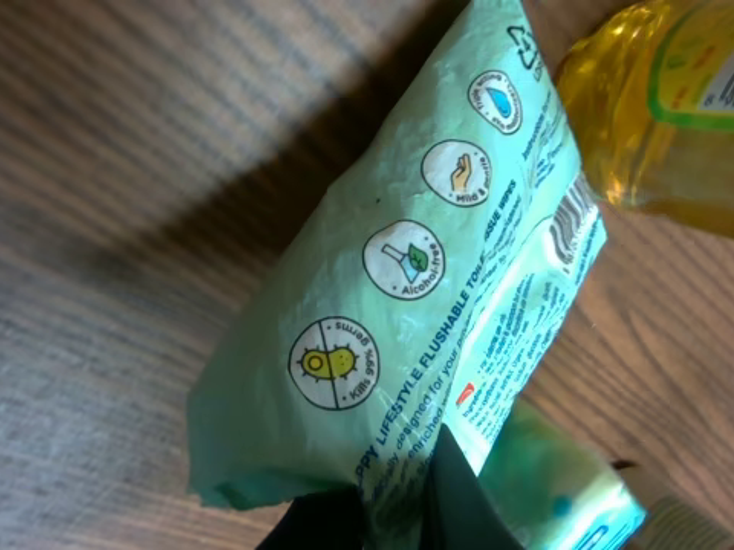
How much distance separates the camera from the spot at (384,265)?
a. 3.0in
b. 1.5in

a. 3.0in

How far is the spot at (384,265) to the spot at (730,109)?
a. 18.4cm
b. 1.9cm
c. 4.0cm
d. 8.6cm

d. 8.6cm

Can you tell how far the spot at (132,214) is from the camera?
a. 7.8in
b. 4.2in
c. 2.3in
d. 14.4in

b. 4.2in

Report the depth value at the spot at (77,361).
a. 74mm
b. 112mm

b. 112mm

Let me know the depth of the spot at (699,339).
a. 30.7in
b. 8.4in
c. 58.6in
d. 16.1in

b. 8.4in

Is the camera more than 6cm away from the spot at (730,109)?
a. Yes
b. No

a. Yes

